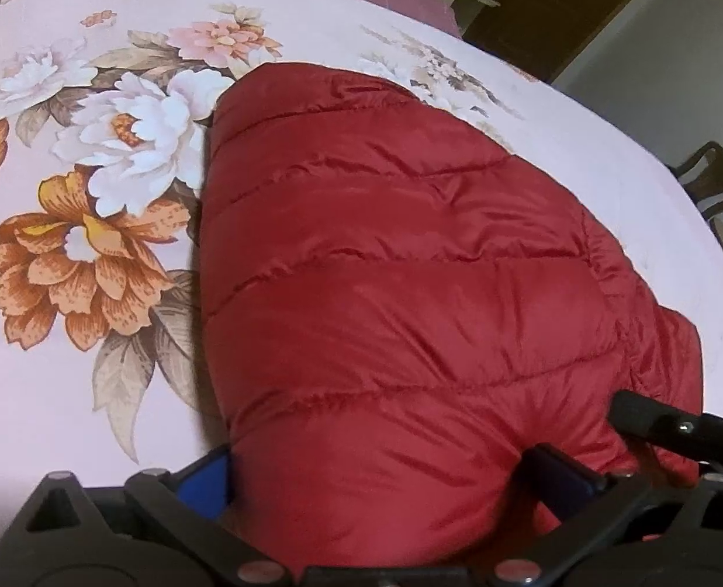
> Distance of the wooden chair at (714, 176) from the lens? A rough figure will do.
Approximately 1.62m.
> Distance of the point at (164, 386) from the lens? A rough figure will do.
Approximately 0.14m.
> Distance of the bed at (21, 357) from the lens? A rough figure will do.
Approximately 0.12m.
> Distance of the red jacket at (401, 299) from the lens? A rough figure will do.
Approximately 0.13m.
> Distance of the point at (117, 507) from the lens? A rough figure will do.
Approximately 0.08m.
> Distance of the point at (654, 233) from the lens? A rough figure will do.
Approximately 0.45m.
